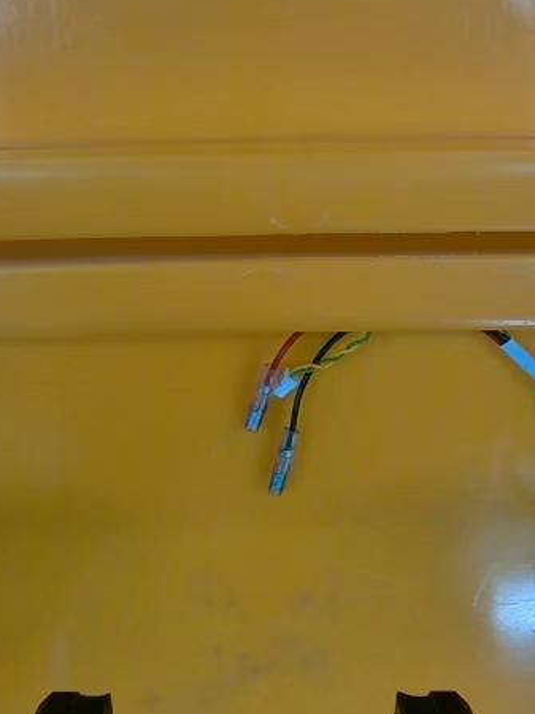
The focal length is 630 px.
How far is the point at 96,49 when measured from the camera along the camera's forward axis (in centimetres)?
17.3

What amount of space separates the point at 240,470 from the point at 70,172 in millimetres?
119

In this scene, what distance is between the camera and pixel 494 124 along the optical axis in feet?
0.594

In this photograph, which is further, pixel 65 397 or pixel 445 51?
pixel 65 397

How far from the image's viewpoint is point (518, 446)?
0.209 m

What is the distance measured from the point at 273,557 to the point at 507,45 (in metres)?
0.172

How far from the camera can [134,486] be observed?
209 millimetres

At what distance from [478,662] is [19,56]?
0.839ft

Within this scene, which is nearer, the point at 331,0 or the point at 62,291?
the point at 62,291

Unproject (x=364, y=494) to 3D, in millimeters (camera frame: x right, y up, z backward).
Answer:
(33, -47, -212)

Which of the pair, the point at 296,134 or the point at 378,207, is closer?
the point at 378,207

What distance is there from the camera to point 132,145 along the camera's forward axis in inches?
7.07

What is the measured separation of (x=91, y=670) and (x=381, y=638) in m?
0.112

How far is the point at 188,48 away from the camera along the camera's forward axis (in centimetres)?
17.3

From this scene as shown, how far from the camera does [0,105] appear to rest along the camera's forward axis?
0.176m

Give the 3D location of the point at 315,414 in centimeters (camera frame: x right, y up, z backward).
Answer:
(1.5, -1.9, -20.4)

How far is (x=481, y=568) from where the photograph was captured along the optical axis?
22.2 cm

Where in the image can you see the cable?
[283, 464]
